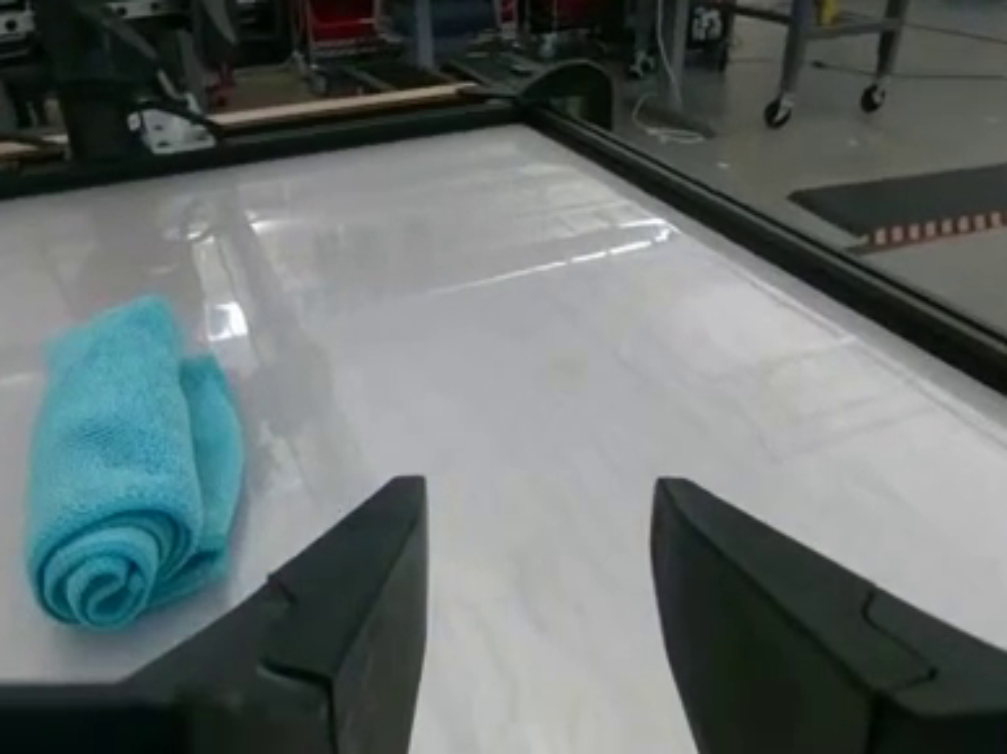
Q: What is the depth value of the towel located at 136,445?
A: Somewhere near 28.4cm.
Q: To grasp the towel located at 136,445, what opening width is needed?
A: Close to 7.6cm.
